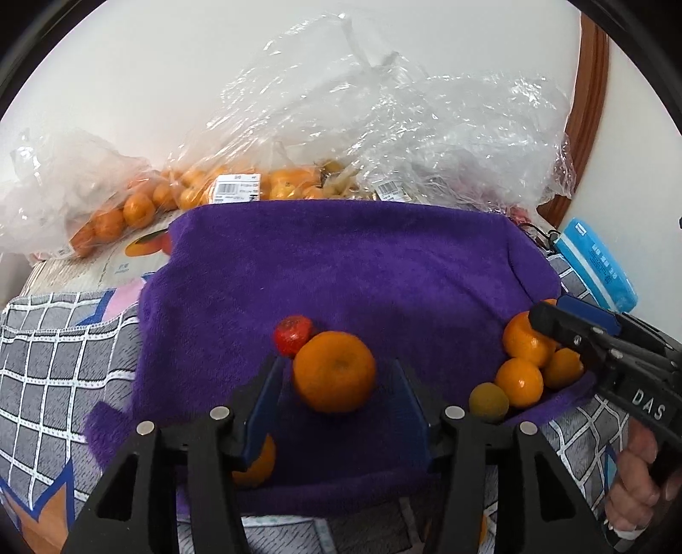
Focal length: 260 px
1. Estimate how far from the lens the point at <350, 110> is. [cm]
approx. 23.3 centimetres
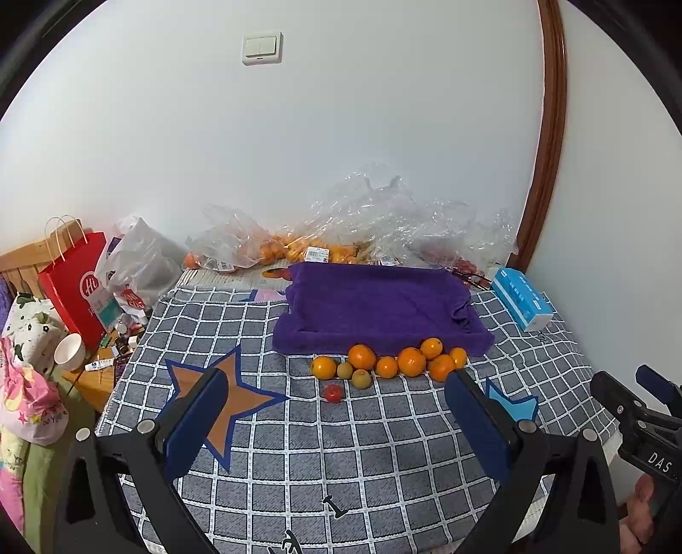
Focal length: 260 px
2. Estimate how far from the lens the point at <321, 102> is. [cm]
approx. 47.0 centimetres
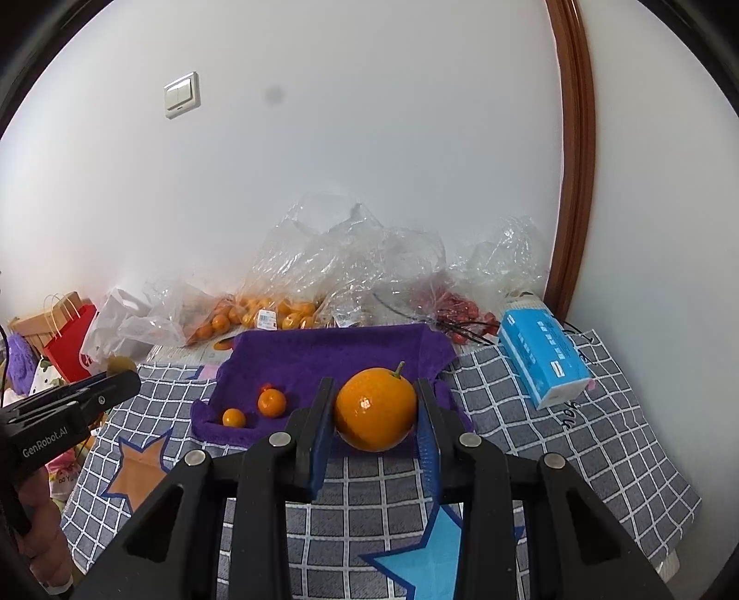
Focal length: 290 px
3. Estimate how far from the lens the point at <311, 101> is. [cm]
approx. 39.7 centimetres
